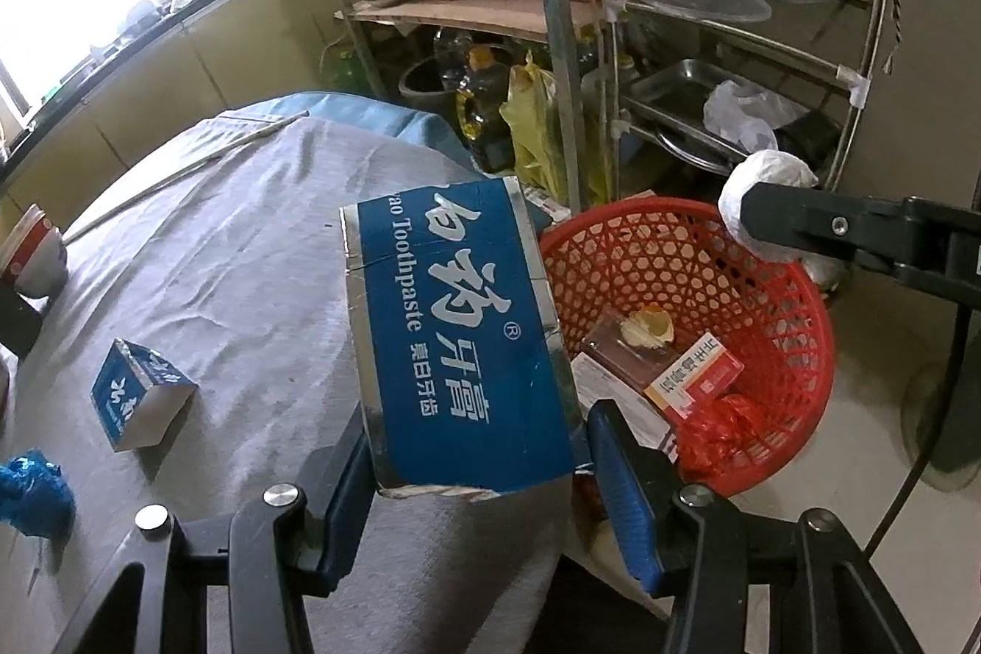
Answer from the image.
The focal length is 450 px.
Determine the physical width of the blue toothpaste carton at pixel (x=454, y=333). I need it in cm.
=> 5.3 cm
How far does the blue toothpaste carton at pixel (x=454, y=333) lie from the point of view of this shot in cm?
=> 11.2 cm
